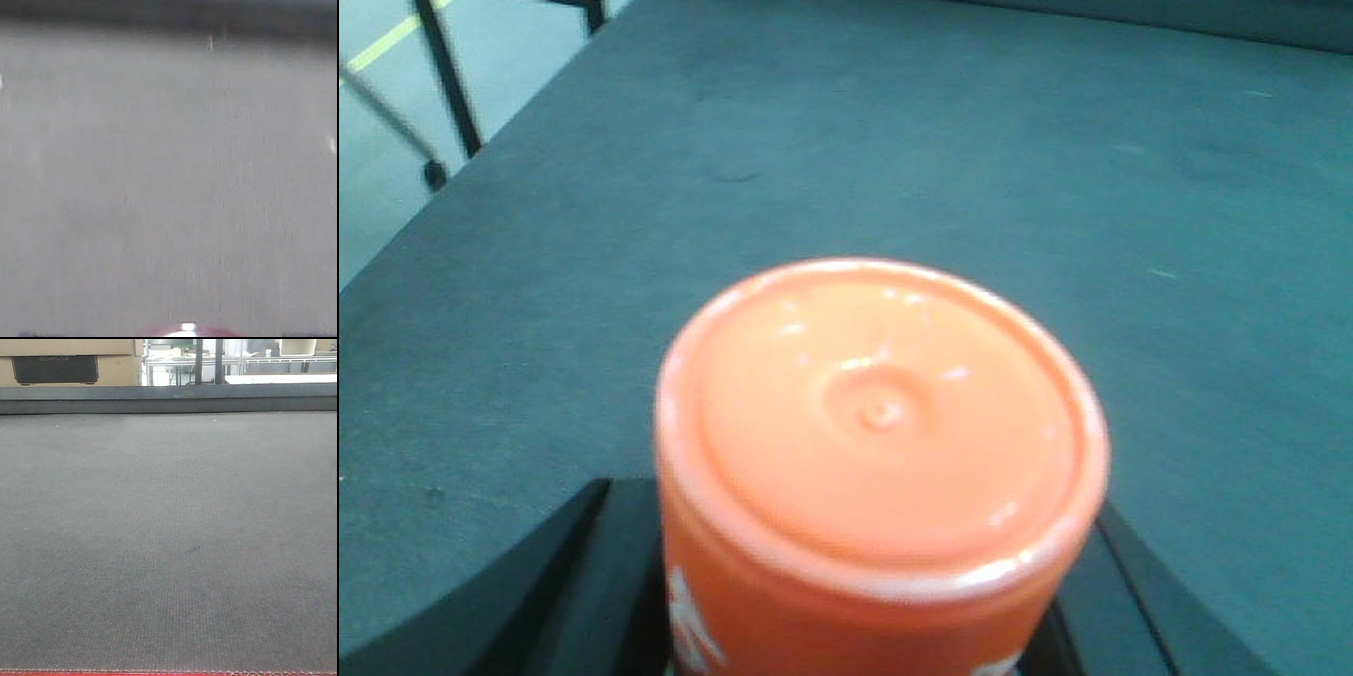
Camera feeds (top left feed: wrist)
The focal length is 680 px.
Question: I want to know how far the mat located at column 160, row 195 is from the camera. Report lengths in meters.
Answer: roughly 0.536 m

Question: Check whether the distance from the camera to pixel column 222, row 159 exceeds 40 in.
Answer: no

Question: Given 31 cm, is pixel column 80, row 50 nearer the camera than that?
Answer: no

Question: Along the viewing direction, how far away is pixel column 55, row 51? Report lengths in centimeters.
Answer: roughly 70.6 cm

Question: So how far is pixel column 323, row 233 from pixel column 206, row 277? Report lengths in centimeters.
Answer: roughly 10.4 cm

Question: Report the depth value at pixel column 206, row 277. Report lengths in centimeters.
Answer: roughly 46.9 cm

